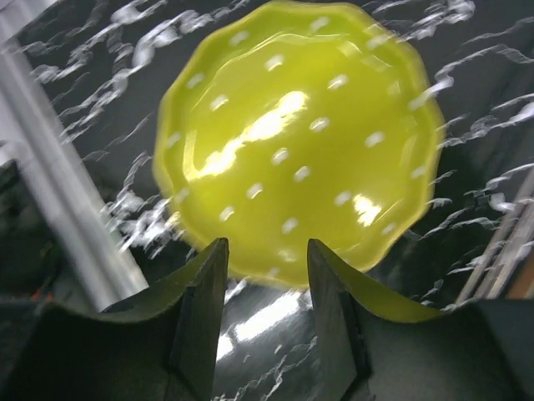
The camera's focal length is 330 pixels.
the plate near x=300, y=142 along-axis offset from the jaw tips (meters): 0.105
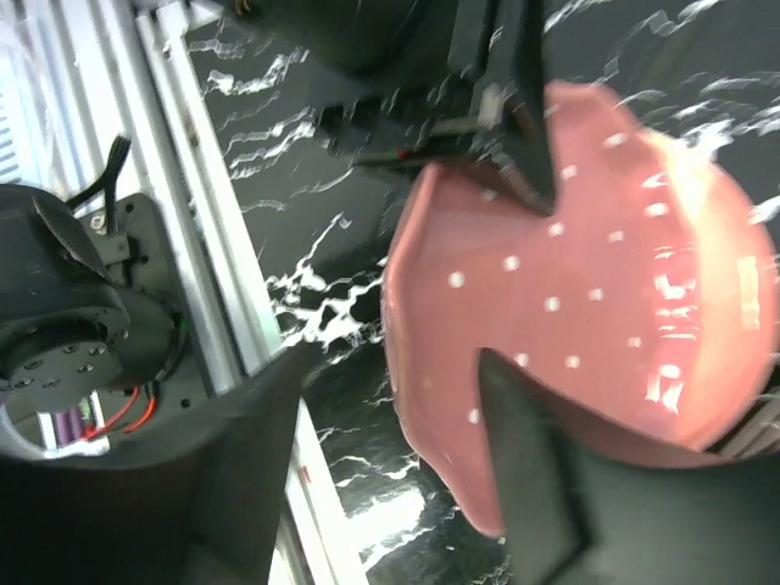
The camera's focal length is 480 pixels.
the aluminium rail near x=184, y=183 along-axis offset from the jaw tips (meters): 0.202
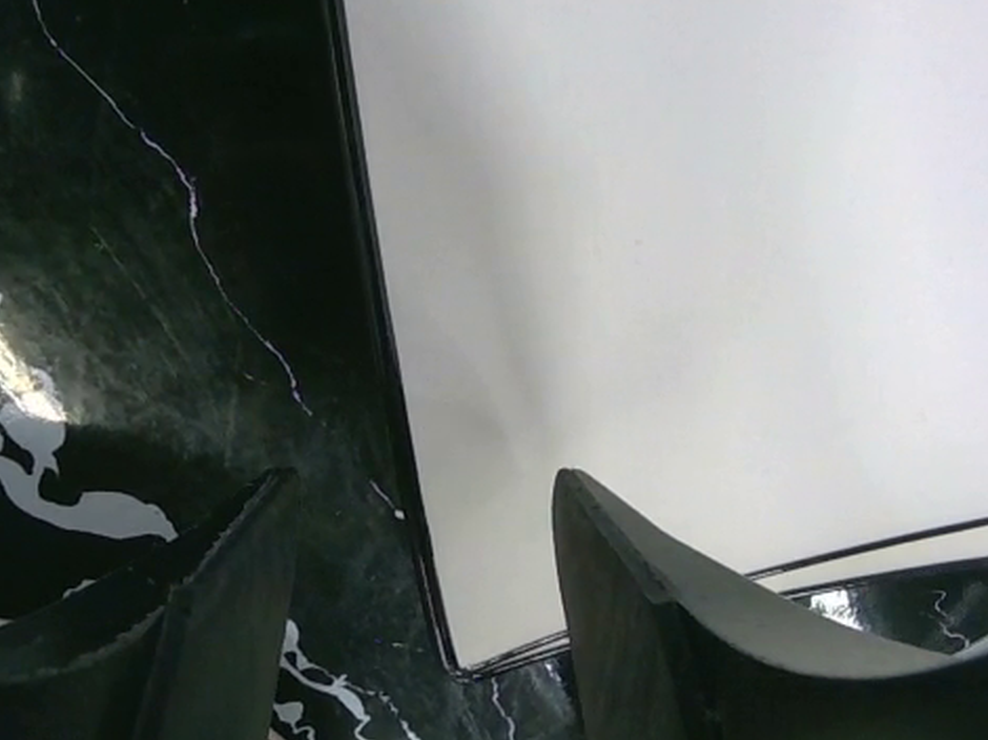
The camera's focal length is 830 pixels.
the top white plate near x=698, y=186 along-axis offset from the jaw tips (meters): 0.044
